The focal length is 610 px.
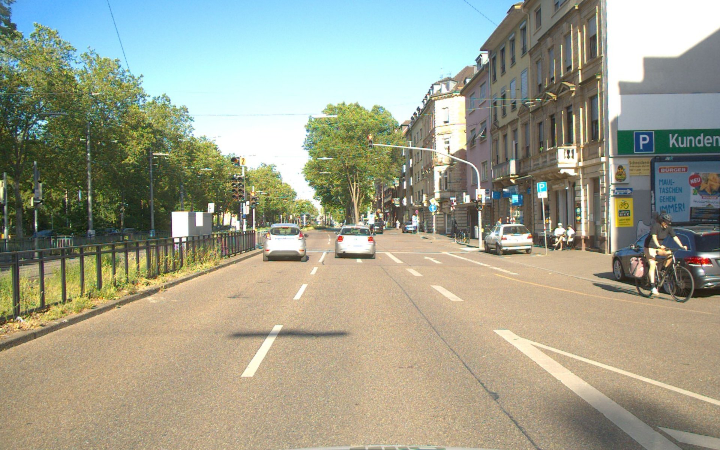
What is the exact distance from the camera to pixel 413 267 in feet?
69.1

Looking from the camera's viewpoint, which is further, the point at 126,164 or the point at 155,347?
the point at 126,164

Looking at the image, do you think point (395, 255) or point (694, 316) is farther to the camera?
point (395, 255)

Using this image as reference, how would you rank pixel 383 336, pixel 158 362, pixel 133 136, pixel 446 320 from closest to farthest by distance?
pixel 158 362 < pixel 383 336 < pixel 446 320 < pixel 133 136

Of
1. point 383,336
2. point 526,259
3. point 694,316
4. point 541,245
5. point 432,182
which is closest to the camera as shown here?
point 383,336

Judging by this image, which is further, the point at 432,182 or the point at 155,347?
the point at 432,182

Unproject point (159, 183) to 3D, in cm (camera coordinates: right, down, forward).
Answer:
(-2570, -444, 7558)

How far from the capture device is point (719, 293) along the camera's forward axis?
1409 cm

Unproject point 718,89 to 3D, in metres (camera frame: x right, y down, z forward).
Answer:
(15.71, -5.57, 26.95)

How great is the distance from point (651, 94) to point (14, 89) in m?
43.2

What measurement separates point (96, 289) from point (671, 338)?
33.0 feet

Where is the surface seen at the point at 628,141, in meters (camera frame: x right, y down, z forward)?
(11.59, -3.36, 26.74)

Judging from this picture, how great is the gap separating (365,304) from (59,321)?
200 inches

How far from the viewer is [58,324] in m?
8.52

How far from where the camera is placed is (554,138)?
33773mm

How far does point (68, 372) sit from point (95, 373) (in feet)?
0.90

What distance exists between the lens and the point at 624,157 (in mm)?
26762

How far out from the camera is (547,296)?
43.2 feet

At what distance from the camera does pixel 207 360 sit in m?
6.80

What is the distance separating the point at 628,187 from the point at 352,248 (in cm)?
1237

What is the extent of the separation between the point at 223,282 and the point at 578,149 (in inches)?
805

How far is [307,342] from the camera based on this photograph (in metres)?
7.96

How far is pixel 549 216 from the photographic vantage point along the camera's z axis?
3395 cm
